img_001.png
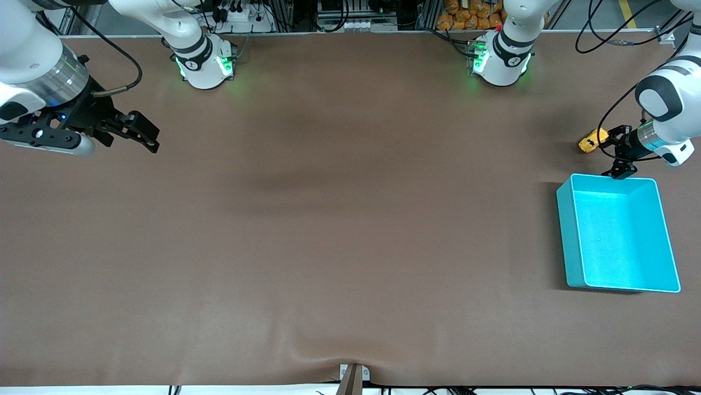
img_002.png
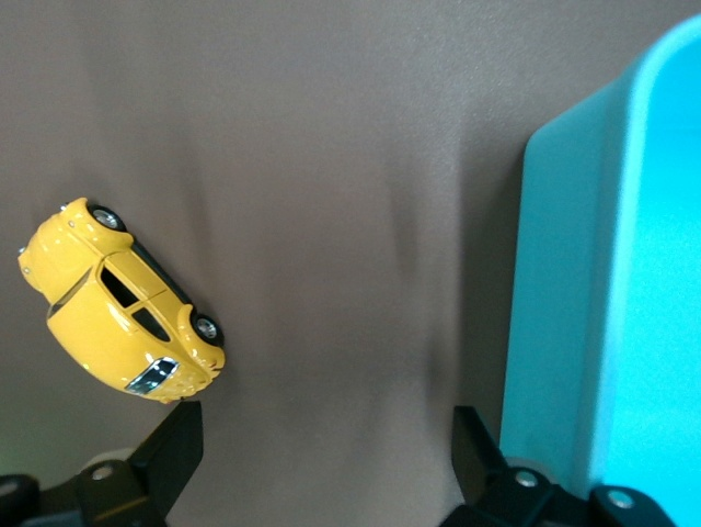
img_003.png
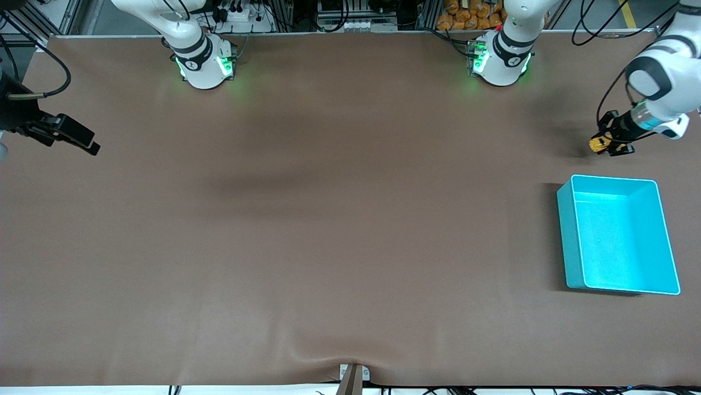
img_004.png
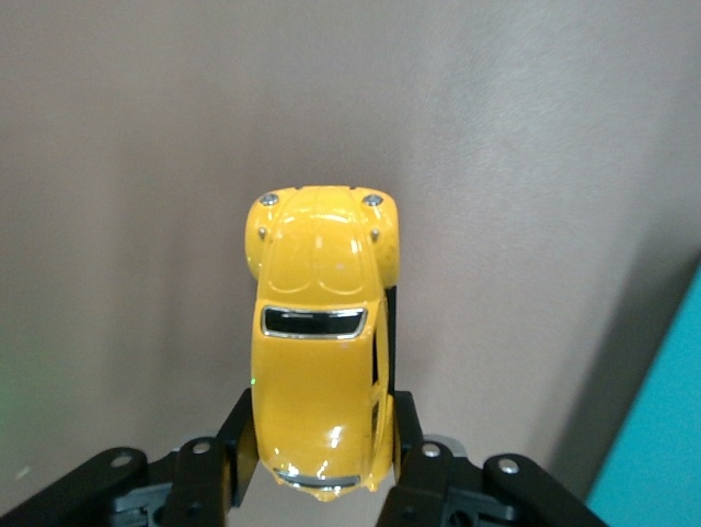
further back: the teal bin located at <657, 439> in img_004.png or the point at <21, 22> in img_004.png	the point at <21, 22> in img_004.png
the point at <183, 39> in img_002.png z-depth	181 millimeters
